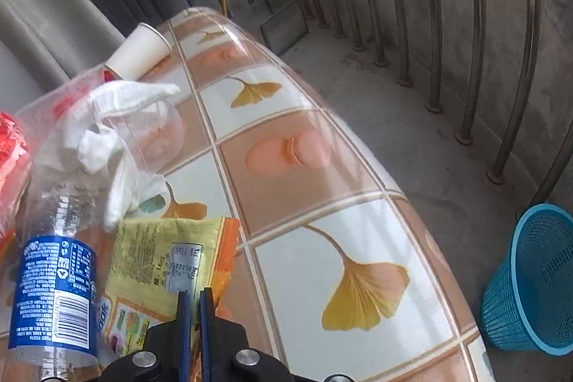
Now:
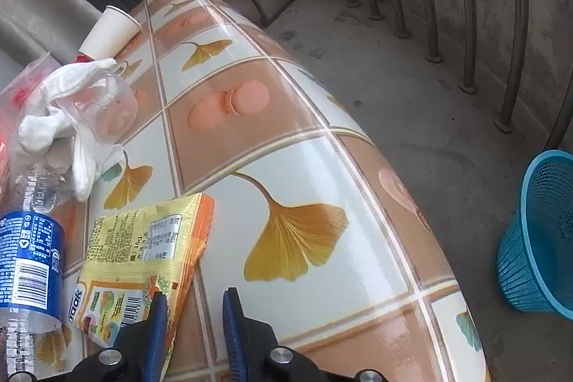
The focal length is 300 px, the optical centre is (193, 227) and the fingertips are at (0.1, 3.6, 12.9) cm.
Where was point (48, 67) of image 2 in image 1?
[94, 79]
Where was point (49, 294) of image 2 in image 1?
[89, 331]
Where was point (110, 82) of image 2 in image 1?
[160, 108]
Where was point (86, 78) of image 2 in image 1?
[146, 101]
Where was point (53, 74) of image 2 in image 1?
[101, 88]
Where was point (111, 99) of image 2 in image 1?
[157, 125]
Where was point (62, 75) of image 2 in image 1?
[115, 91]
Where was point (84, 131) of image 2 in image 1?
[128, 156]
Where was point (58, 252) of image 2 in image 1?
[95, 285]
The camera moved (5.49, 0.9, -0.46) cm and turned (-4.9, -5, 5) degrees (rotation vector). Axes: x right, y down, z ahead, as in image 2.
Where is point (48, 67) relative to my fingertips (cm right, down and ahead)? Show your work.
Match in image 1: (94, 79)
Lens distortion: too large to triangulate
Depth by eye ≈ 20.8 cm
Right of the camera ≈ -12.5 cm
Down from the camera ≈ -13.8 cm
Offset = (right, down, depth) − fingertips = (-12.5, -13.8, 20.8) − (0.1, 3.6, 12.9) = (-12.6, -17.4, 7.9) cm
Would closing now pinch that exact spot? no
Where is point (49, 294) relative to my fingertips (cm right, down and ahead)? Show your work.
Match in image 1: (89, 331)
Lens distortion: too large to triangulate
Depth by eye ≈ 18.2 cm
Right of the camera ≈ -9.7 cm
Down from the camera ≈ 4.5 cm
Offset = (right, down, depth) − fingertips = (-9.7, 4.5, 18.2) − (0.1, 3.6, 12.9) = (-9.8, 0.9, 5.3) cm
Would closing now pinch that exact spot? no
